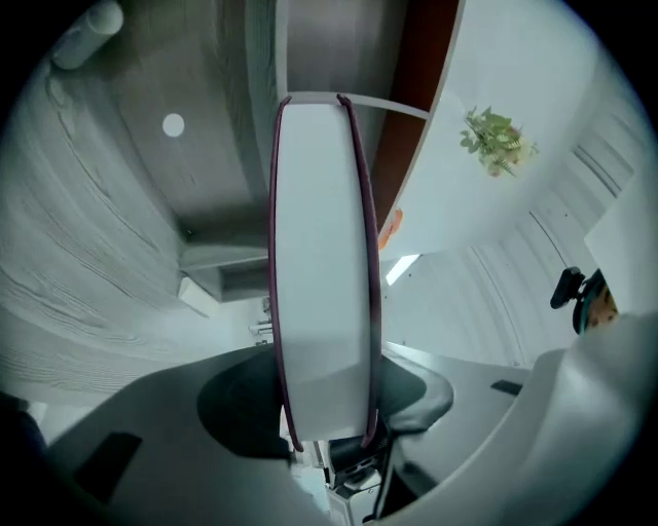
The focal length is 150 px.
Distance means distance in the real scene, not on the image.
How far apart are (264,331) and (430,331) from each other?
2793 millimetres

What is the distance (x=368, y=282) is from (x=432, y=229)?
792 millimetres

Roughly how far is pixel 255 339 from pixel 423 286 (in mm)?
2858

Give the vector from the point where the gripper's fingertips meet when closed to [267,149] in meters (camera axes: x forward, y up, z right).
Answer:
(0.165, 0.298, -0.143)

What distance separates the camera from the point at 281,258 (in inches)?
3.36

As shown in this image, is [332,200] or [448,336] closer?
[332,200]

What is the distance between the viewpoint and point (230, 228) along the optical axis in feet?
1.34

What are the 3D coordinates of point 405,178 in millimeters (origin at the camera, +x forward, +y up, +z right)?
(259, 164, 143)

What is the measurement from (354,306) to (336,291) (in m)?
0.01

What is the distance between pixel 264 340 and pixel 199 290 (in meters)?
2.37

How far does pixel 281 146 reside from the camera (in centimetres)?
9.1

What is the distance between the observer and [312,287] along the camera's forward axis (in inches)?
3.33

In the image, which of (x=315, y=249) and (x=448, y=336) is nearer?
(x=315, y=249)

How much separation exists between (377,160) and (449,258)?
215.0 cm

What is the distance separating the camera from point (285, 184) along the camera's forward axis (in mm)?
89

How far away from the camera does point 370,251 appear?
0.09 metres

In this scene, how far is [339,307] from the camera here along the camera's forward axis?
8.4 cm

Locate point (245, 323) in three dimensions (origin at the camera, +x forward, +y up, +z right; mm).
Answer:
(1935, -837, -1198)

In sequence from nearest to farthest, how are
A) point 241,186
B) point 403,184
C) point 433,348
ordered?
1. point 403,184
2. point 241,186
3. point 433,348

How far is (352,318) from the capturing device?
8.4 cm

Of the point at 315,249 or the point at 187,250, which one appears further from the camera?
the point at 187,250

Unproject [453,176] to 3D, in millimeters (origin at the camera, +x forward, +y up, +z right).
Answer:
(419, 308, 432)

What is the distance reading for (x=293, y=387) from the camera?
8.0 centimetres

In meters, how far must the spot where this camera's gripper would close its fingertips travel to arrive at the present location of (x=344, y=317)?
0.03

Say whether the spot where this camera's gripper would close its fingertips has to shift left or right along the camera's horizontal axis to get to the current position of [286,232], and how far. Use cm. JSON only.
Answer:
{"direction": "left", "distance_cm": 3.4}

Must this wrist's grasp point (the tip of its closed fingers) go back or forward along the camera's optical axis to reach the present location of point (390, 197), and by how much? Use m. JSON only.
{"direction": "forward", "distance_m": 0.204}

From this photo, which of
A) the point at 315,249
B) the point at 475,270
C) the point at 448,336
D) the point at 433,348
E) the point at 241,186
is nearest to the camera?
the point at 315,249
